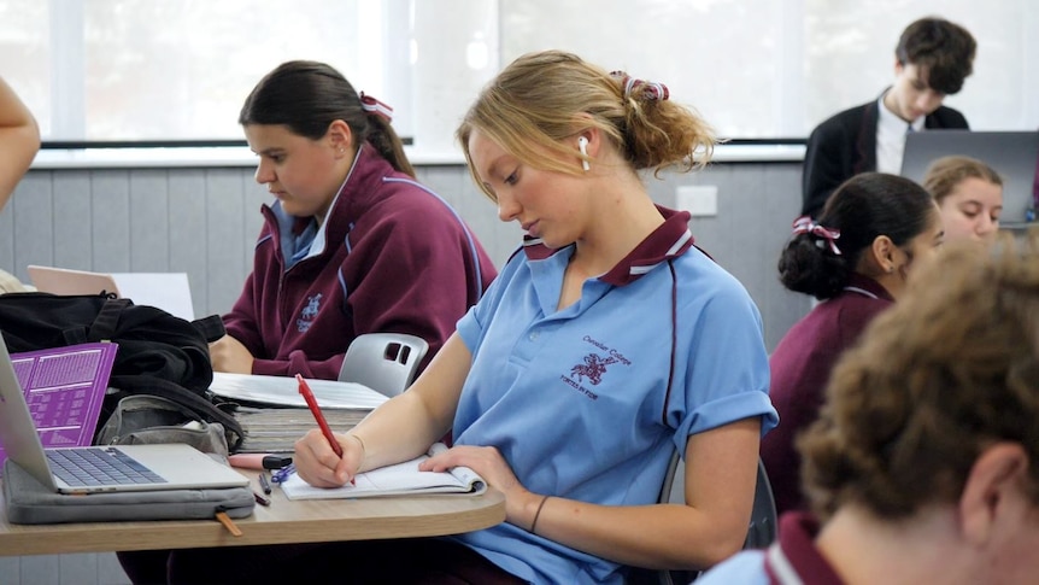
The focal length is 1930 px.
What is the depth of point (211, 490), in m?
1.966
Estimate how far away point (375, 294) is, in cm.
314.7
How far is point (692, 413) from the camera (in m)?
2.173
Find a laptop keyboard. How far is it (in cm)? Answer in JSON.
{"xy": [99, 467], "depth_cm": 206.6}
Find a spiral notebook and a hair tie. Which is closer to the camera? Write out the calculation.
Spiral notebook: at (394, 481), depth ≈ 215.9 cm
Hair tie: at (649, 87), depth ≈ 239.8 cm
Compare the depths: 215.9 < 239.8
Closer to the camera: spiral notebook
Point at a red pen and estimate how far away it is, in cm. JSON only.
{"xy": [320, 417], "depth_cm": 216.1}
